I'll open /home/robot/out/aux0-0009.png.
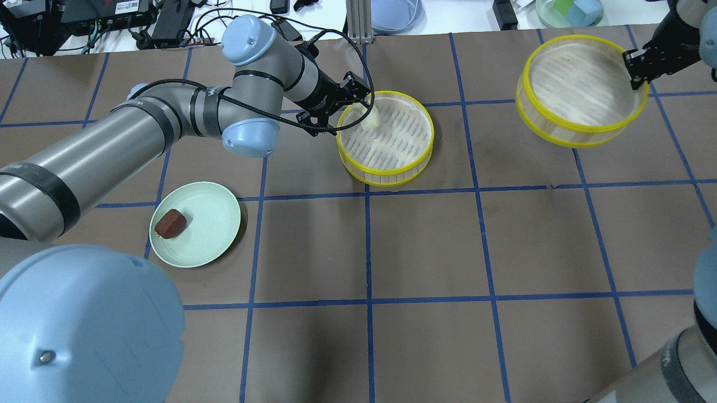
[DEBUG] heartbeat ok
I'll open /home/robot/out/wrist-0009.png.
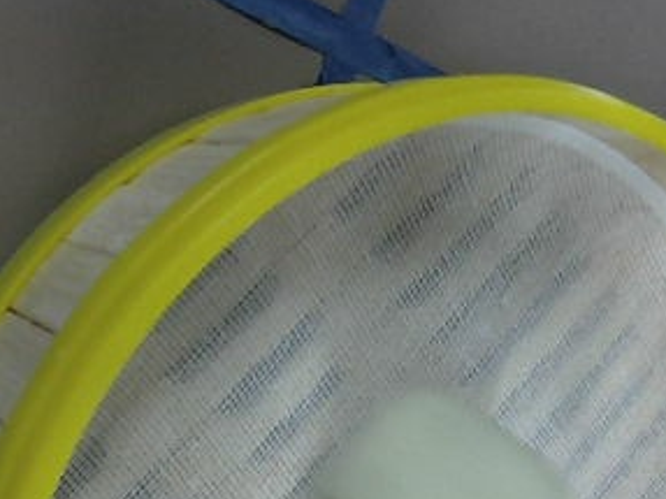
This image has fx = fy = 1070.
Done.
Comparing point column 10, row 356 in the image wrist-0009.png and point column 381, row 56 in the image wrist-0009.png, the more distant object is point column 381, row 56 in the image wrist-0009.png.
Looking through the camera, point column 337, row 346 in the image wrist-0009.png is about 0.232 m away.
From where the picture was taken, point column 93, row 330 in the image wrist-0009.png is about 0.172 m away.
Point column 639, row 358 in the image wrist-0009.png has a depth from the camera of 0.277 m.
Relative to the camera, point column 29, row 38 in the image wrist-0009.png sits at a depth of 0.221 m.
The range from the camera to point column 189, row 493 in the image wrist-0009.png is 0.218 m.
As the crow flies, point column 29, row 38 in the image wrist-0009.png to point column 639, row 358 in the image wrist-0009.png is 0.167 m.
